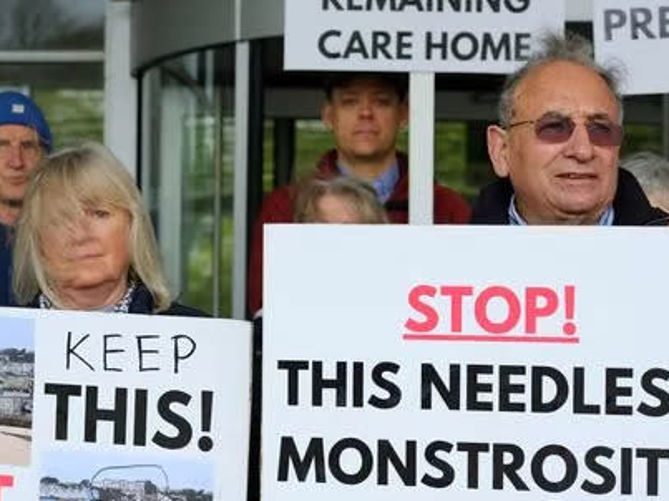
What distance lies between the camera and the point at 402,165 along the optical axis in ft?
18.6

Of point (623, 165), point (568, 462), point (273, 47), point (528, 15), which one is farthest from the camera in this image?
point (273, 47)

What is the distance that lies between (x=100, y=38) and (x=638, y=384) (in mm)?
5649

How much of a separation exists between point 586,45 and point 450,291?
597mm

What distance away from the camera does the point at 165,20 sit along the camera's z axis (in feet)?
24.2

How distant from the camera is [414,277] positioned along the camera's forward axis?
10.2 feet

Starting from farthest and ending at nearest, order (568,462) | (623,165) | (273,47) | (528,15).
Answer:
(273,47), (528,15), (623,165), (568,462)

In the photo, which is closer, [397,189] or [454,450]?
[454,450]

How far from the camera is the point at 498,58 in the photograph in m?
4.88

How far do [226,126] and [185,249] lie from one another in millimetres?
504

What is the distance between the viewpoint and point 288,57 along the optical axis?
4.89 m

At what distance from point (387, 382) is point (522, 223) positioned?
430 millimetres

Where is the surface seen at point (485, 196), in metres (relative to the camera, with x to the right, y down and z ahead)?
(0.27, -0.10, 3.40)

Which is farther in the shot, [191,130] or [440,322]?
[191,130]

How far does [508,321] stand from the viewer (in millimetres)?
3077

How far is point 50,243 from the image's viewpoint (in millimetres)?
3621

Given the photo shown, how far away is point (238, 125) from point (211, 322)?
383 cm

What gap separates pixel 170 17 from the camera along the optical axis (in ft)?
24.1

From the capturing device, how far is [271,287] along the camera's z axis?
3.15 metres

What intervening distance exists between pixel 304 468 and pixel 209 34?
13.6 ft

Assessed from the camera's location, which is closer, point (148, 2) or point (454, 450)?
point (454, 450)

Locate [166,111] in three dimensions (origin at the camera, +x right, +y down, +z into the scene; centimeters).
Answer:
(-67, -56, 752)

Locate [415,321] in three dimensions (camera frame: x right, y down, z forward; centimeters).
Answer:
(13, 12, 311)
